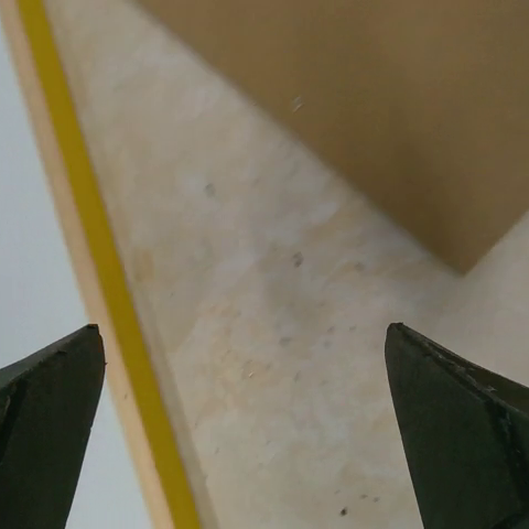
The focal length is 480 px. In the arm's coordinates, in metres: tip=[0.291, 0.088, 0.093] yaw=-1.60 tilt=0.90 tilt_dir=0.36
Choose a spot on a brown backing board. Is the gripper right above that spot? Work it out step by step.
Brown backing board: at (453, 96)
Spot straight below the gripper: (320, 303)
Offset right in the image ≈ 0.055 m
Offset up in the image ≈ 0.087 m
Image right, in the arm's axes = (cos(yaw), sin(yaw)) = (cos(-1.60), sin(-1.60)) = (-0.029, -1.000)
Image up, in the arm's axes = (-sin(yaw), cos(yaw)) = (1.000, -0.029)
Move = offset right × image right + offset up × image up = 0.055 × (-0.029, -1.000) + 0.087 × (1.000, -0.029) = (0.085, -0.058) m
Target = tip + move = (0.291, 0.088) + (0.085, -0.058) = (0.376, 0.030) m
Distance to move = √(0.085² + (-0.058)²) = 0.103 m
Lined up (within 0.02 m)? 0.103 ≥ 0.02, so no
